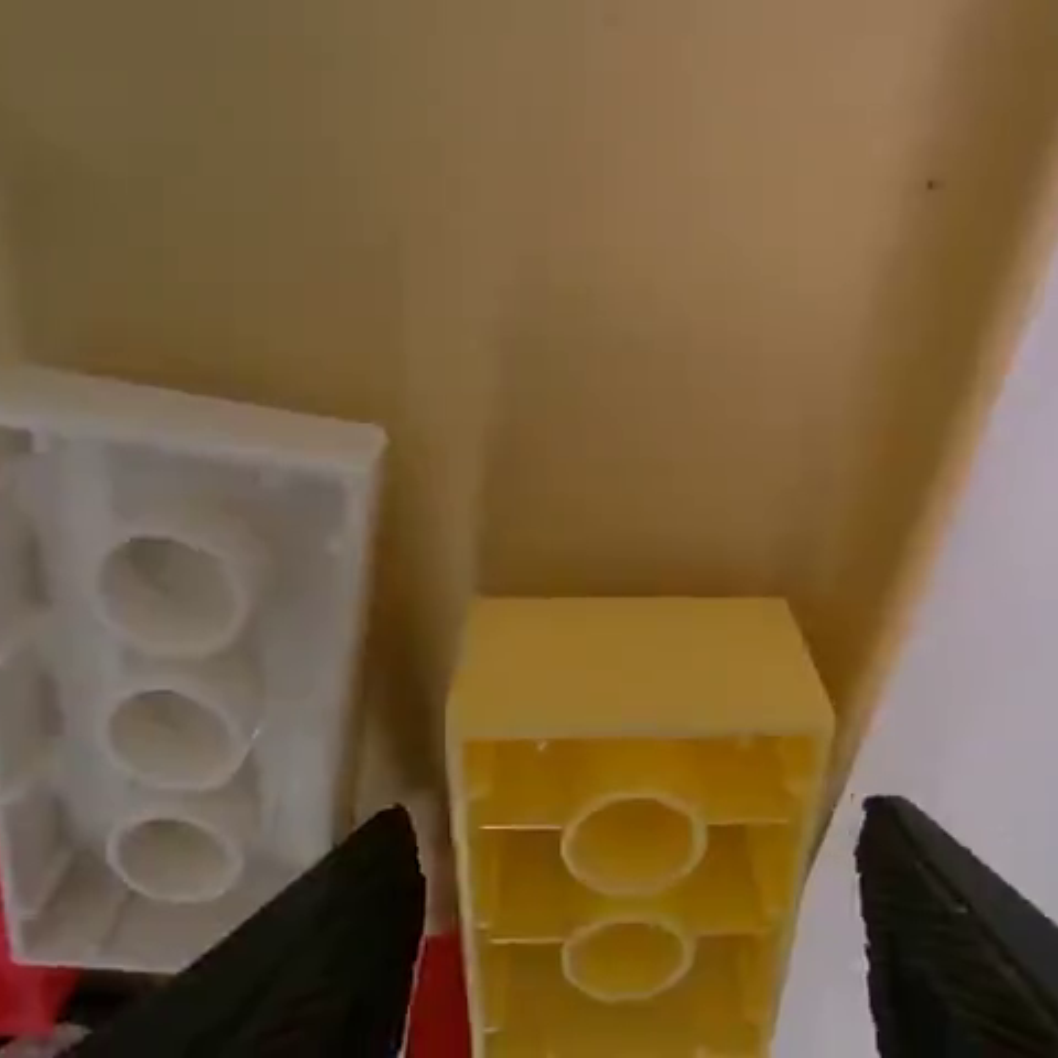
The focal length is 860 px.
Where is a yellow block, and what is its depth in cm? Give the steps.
Pixel: (642, 666)
Opposite edges: (452, 828), (814, 828)
Size in the image = 814 - 452 = 362 px
True size ~ 3.1 cm
Distance = focal length * true size / size in the image = 860 * 3.1 / 362 = 7.4 cm
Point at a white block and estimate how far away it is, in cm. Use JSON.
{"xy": [175, 662], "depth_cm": 8.0}
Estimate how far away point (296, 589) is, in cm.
7.8
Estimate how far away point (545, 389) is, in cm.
8.1
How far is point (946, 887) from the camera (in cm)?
7.2
